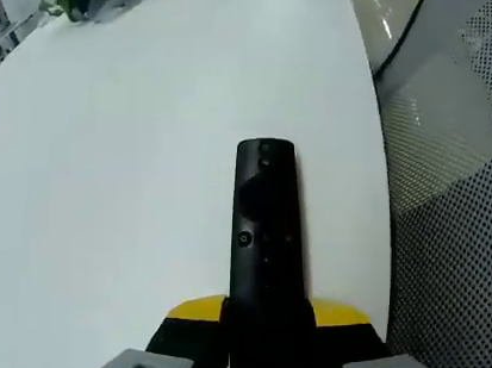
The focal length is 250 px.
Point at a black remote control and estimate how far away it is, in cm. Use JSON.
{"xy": [268, 310], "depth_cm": 10.4}
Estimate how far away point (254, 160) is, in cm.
15.0
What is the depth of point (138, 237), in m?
0.144
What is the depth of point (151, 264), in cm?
13.5
